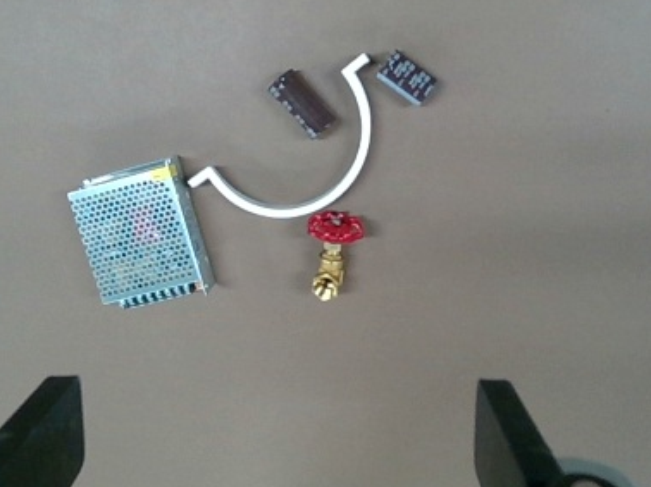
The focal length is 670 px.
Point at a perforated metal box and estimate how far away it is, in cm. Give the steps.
Location: (133, 212)
Edge pixels: (121, 170), (159, 300)
Apparent size = √((159 - 121)² + (300 - 170)²) = 135 px
Real size ≈ 12.5 cm
Distance from the camera = focal length × real size / apparent size = 670 × 12.5 / 135 = 62.0 cm
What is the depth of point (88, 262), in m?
0.65
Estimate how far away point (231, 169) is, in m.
0.63
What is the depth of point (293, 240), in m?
0.63
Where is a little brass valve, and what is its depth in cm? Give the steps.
Location: (333, 226)
Edge pixels: (336, 212), (336, 295)
Apparent size = 295 - 212 = 83 px
Real size ≈ 7.5 cm
Distance from the camera = focal length × real size / apparent size = 670 × 7.5 / 83 = 60.5 cm
